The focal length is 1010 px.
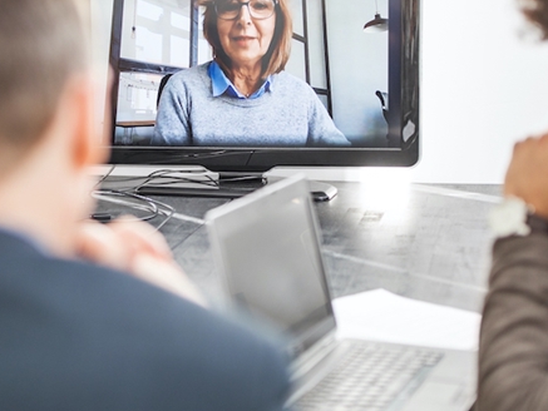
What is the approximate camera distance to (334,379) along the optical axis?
1266 mm

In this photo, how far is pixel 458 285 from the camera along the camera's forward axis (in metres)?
1.75

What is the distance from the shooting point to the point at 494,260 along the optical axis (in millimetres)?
1142

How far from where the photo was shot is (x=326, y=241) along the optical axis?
2099 mm

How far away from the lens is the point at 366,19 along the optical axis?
2531mm

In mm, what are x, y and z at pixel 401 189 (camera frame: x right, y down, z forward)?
(354, -46, 2896)

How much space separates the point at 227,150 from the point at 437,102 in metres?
0.90

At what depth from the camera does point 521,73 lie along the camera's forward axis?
3.19m

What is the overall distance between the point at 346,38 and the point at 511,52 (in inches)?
33.1

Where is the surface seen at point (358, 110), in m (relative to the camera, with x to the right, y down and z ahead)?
(0.21, -0.24, 2.57)

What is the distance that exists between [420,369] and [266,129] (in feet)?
4.44

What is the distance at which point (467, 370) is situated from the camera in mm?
1314

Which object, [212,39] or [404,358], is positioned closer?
[404,358]

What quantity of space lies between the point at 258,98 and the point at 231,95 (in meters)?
0.07

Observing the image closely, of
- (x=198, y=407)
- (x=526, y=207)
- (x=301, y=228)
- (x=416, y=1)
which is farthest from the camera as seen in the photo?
(x=416, y=1)

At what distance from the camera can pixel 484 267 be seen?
1876 millimetres

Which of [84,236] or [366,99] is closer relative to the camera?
[84,236]

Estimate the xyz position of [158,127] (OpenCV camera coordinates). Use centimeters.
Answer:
(-30, -20, 260)

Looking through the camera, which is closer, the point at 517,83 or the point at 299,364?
the point at 299,364

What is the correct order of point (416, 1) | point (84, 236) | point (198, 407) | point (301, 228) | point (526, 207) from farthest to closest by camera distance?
point (416, 1)
point (301, 228)
point (526, 207)
point (84, 236)
point (198, 407)

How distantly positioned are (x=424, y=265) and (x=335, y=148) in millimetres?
760

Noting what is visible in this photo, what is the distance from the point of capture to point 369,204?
259cm

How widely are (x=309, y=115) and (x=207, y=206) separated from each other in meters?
0.36
